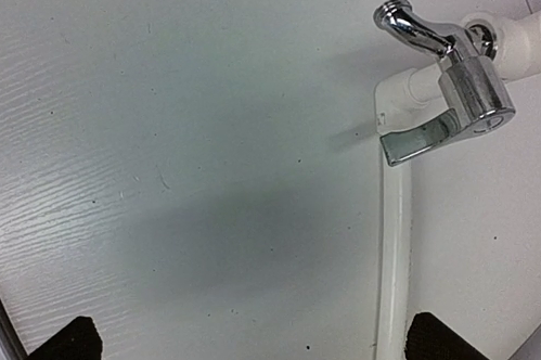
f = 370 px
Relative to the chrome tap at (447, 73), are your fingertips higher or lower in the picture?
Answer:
lower
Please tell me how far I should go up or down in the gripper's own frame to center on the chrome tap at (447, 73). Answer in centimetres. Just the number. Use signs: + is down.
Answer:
-5.2
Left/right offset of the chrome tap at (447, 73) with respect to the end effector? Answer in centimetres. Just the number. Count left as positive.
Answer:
-8.5
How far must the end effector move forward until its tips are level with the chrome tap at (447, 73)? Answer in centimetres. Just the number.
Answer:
9.0
